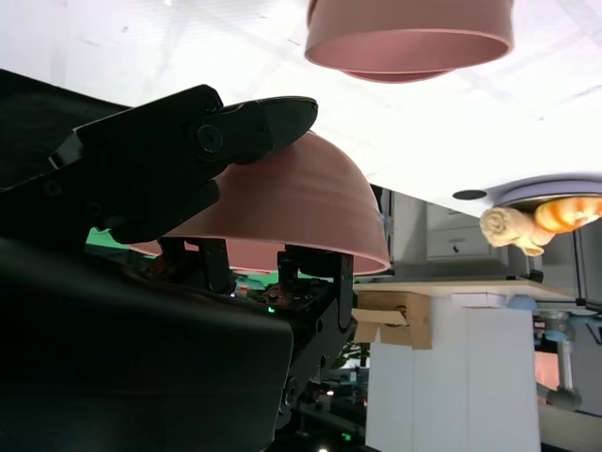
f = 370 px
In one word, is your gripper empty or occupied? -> Occupied
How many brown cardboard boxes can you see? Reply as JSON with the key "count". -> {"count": 1}
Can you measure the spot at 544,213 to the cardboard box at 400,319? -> 1.596 m
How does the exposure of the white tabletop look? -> Very bright, nearly washed out
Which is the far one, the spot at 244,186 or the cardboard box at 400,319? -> The cardboard box at 400,319
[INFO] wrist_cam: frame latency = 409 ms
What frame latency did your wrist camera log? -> The logged frame latency was 409 ms.
